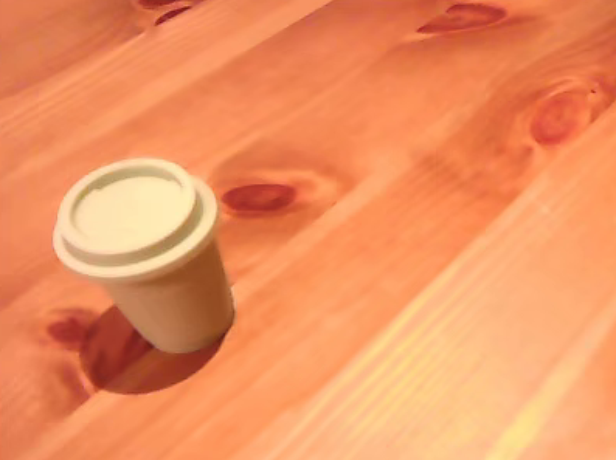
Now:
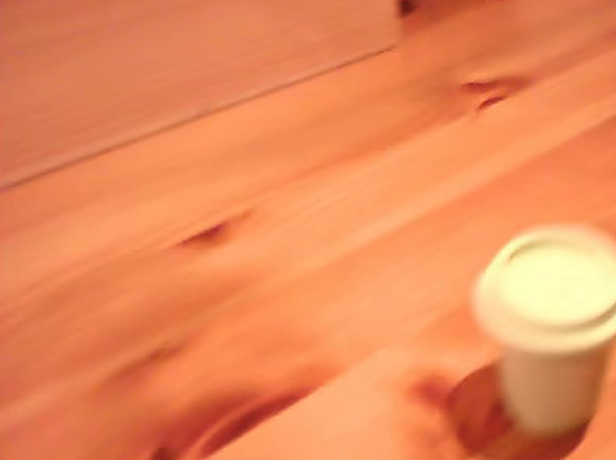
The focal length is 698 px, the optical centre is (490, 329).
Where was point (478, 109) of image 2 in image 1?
[156, 24]
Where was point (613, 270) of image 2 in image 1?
[187, 192]
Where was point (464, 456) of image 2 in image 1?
[100, 383]
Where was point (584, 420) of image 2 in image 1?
[218, 333]
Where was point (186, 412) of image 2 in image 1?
out of view
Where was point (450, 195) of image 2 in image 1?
[115, 123]
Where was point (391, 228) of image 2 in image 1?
[48, 165]
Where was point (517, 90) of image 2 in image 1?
[200, 0]
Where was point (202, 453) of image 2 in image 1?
out of view
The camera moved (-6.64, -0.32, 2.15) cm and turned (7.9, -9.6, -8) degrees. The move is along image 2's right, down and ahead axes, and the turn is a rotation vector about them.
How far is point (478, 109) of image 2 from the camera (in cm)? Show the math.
Same point in image 1: (156, 24)
Lens distortion: small
With the camera's turn undone = (156, 24) rotated by (-7.9, 9.6, 8) degrees = (336, 115)
Parallax in x = 336 - 478 = -142 px
Pixels from centre = 336 - 490 = -154 px
Depth = (focal length * move right - pixels from centre * move ahead) / parallax = (698 * (-6.64) - (-154) * 2.15) / (-142) = (-4634.72 - (-331.1)) / (-142) = -4303.62 / (-142) = 30.3 cm
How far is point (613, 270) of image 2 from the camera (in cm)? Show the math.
Same point in image 1: (187, 192)
Lens distortion: small
With the camera's turn undone = (187, 192) rotated by (-7.9, 9.6, 8) degrees = (336, 265)
Parallax in x = 336 - 613 = -277 px
Pixels from centre = 336 - 490 = -154 px
Depth = (focal length * move right - pixels from centre * move ahead) / parallax = (698 * (-6.64) - (-154) * 2.15) / (-277) = (-4634.72 - (-331.1)) / (-277) = -4303.62 / (-277) = 15.5 cm
